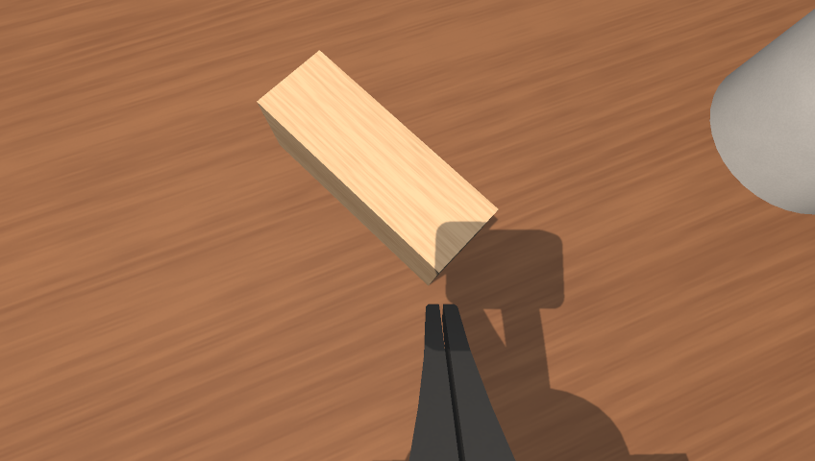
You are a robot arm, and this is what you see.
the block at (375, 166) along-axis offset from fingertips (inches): 3
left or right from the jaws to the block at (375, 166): left
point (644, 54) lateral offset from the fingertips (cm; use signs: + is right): 12
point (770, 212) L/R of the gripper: right
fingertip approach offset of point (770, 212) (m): 0.09
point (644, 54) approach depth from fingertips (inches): 6
